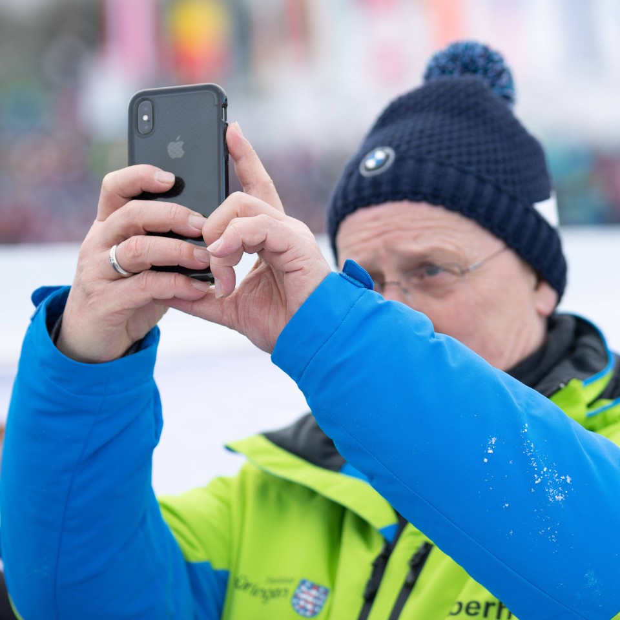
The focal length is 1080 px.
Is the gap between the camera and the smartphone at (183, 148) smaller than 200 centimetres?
yes
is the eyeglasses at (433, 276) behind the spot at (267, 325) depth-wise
yes
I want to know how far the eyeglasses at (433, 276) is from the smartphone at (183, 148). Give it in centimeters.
34.2 centimetres
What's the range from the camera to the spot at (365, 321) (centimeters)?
72.5 centimetres
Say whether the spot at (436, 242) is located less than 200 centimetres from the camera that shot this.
yes
